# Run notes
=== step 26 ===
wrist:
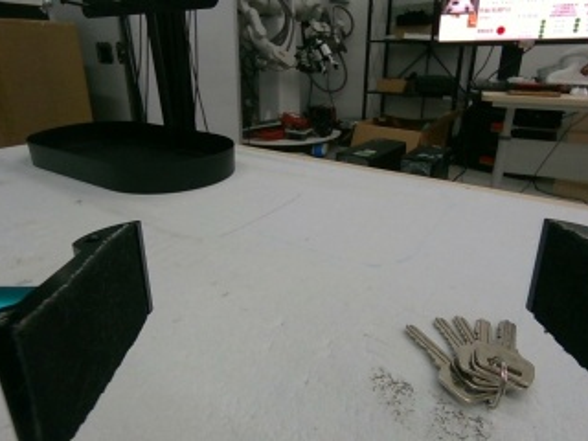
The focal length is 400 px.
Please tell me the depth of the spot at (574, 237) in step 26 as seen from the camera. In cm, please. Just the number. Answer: 8.2
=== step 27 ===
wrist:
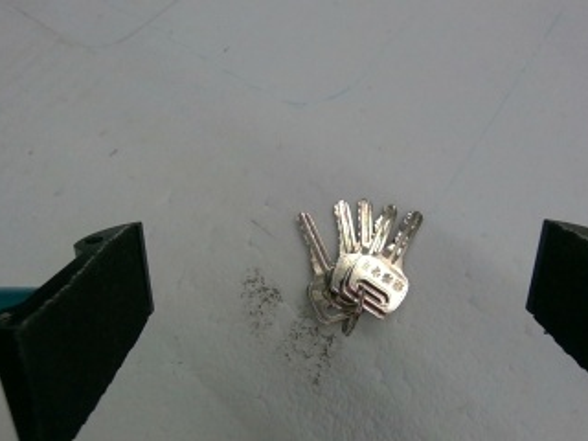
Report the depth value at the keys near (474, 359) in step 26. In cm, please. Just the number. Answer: 17.5
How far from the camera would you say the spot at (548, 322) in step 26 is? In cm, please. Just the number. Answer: 9.0
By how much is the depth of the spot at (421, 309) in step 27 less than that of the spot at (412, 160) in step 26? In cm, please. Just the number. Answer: 162.7
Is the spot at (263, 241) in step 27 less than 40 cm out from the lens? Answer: yes
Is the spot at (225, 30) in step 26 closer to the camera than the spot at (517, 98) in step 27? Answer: no
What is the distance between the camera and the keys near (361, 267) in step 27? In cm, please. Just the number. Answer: 16.8
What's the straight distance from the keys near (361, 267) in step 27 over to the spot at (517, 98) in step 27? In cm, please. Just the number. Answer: 13.1
